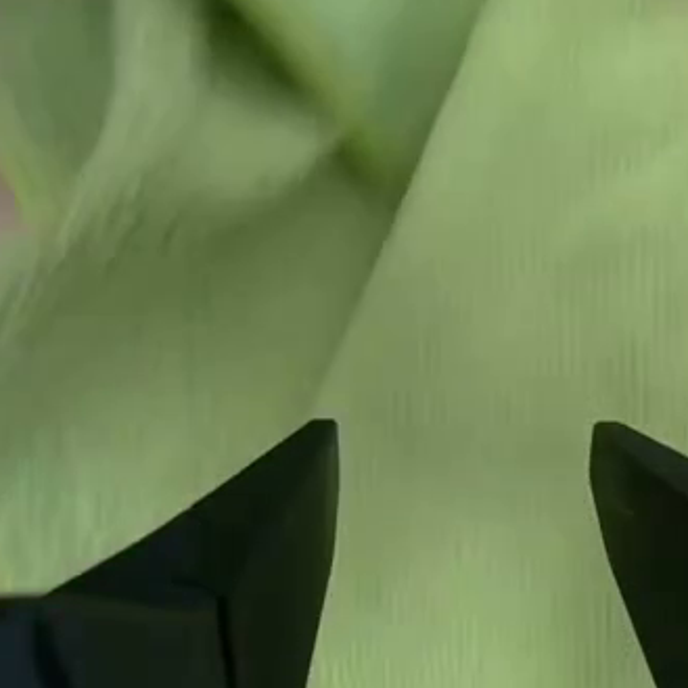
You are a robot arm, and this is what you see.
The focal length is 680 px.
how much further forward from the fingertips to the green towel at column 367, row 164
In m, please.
0.042 metres
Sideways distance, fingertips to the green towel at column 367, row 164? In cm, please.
2.0 centimetres left
